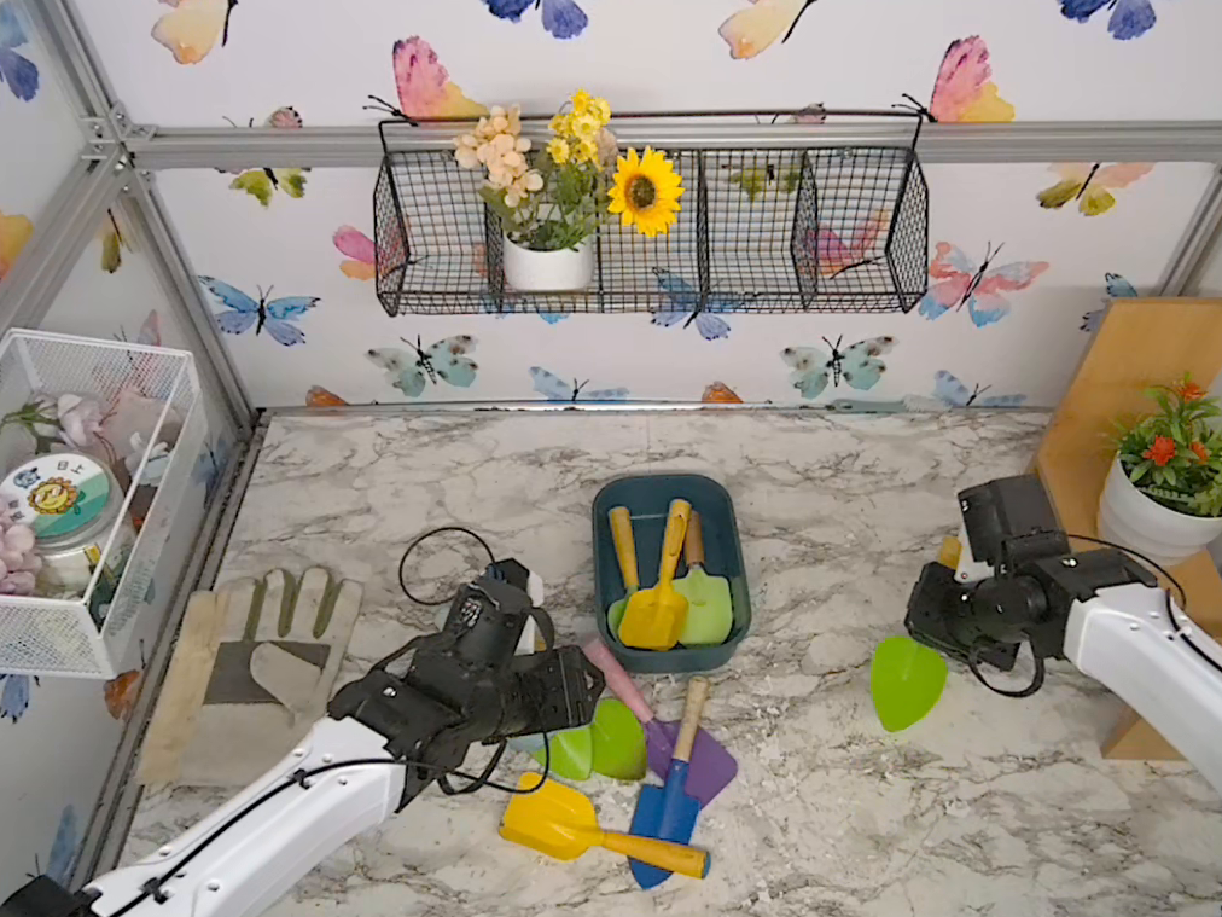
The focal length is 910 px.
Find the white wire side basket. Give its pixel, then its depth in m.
(44, 522), 0.654 m
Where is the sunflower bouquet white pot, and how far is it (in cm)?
(548, 183), 87.9 cm
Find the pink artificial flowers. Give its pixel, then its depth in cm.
(0, 558), 61.2 cm
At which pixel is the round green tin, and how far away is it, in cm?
(64, 499), 66.7 cm
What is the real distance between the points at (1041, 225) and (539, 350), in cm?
62.5
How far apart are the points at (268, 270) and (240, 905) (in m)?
0.832
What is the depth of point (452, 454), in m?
1.195
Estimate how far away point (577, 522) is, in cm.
111.1
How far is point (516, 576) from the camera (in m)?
0.782
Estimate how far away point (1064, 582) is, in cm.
61.9
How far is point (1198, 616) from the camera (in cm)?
94.5
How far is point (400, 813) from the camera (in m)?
0.580
